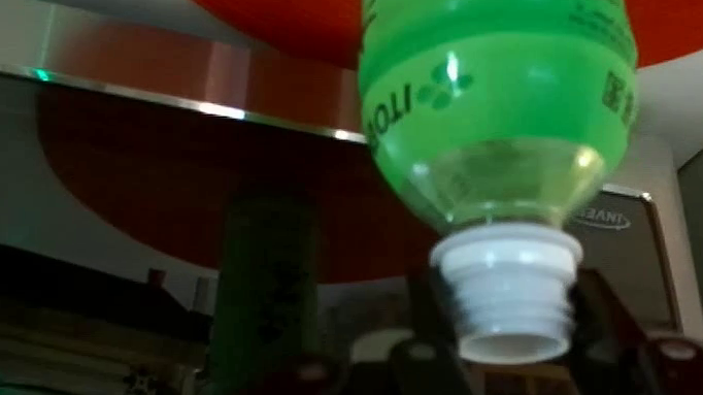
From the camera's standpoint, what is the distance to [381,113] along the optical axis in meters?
0.171

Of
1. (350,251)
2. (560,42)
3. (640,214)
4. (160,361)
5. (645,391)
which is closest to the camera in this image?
(645,391)

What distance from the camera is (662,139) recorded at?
456 mm

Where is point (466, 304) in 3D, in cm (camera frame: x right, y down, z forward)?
(2.3, 2.2, 15.2)

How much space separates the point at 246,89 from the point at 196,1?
0.198 ft

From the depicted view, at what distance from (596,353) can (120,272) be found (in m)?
0.240

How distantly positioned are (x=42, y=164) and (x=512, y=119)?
0.832 feet

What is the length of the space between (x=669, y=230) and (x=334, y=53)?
0.205 meters

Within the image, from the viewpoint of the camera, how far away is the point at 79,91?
1.141ft

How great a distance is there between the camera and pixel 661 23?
14.81 inches

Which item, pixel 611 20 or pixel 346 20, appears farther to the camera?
pixel 346 20

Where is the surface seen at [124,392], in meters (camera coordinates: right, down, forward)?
(-0.092, 0.079, 0.305)

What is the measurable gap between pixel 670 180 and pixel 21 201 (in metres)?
0.337

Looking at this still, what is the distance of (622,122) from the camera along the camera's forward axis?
0.539 ft

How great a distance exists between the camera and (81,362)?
12.09 inches

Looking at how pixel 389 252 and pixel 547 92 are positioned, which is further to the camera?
pixel 389 252

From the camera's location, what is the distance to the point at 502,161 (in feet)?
0.518

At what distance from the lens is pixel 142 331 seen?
0.321m

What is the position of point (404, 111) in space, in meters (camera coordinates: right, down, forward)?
(0.012, -0.019, 0.165)

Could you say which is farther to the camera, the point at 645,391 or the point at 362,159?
the point at 362,159

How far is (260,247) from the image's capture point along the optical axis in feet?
1.145

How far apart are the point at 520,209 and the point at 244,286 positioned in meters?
0.200

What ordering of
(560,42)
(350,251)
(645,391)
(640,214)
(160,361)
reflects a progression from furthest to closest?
(640,214), (350,251), (160,361), (560,42), (645,391)
